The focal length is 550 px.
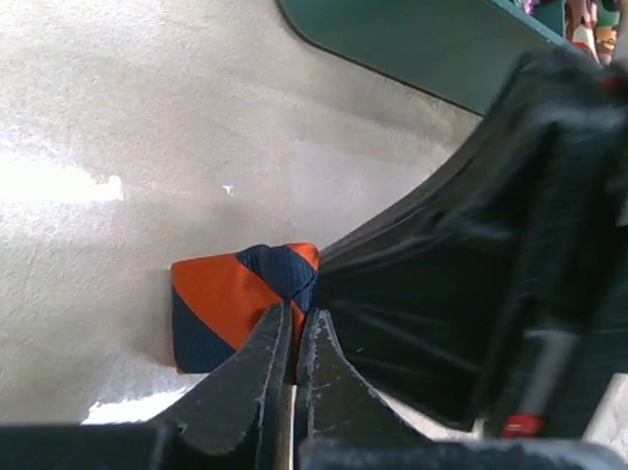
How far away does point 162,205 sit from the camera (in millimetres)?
189

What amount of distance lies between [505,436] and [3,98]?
0.167 m

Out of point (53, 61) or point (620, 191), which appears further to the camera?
point (53, 61)

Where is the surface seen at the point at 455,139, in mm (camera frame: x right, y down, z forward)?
(78, -52, 299)

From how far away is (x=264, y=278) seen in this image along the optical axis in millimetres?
146

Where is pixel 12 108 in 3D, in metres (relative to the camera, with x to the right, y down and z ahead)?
(-0.088, -0.037, 0.162)

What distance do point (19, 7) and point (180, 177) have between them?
7.0 centimetres

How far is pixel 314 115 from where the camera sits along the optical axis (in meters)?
0.235

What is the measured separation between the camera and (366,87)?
0.257m

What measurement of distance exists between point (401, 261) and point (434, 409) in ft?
0.158

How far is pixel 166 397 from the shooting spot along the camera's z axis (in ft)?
0.611

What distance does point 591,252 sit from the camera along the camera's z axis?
126 millimetres

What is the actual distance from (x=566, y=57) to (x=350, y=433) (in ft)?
0.382

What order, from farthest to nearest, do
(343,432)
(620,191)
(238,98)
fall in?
(238,98) → (620,191) → (343,432)

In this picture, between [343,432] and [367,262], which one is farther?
[367,262]

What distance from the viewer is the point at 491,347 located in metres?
0.142

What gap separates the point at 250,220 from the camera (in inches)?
8.33

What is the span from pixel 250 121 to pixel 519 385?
137 millimetres

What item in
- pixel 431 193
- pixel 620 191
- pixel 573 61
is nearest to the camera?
pixel 620 191

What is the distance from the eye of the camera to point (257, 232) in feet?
0.699

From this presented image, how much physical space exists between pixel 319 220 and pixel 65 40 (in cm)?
11.5

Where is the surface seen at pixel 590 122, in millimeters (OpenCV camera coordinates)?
(56, -23, 110)

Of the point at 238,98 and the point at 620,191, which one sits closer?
the point at 620,191
